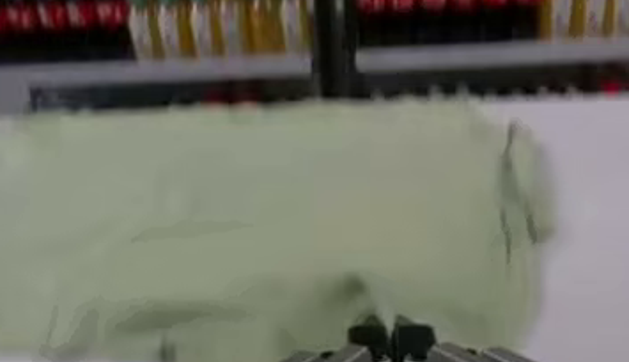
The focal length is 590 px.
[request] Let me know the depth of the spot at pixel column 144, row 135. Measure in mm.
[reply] Maybe 648 mm.
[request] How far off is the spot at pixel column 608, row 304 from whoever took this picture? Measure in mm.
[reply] It's roughly 305 mm from the lens.
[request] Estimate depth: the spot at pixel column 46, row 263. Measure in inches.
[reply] About 16.1 in.
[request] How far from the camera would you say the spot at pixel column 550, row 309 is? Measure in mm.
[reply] Close to 306 mm.
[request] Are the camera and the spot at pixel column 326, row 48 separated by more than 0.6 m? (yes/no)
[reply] yes
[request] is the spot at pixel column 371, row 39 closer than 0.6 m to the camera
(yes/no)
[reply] no
